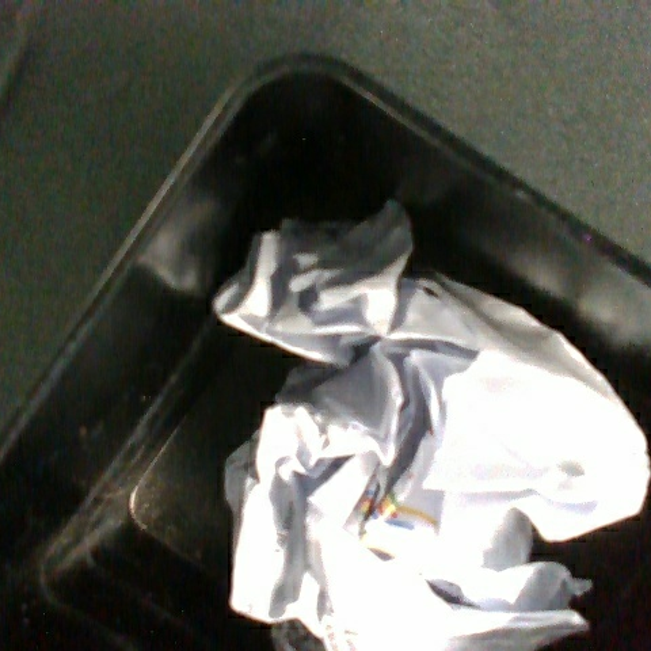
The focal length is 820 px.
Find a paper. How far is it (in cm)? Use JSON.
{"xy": [442, 430], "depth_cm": 11.4}
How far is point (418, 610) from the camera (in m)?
0.13
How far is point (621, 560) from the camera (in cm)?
15.7
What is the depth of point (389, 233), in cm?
11.9
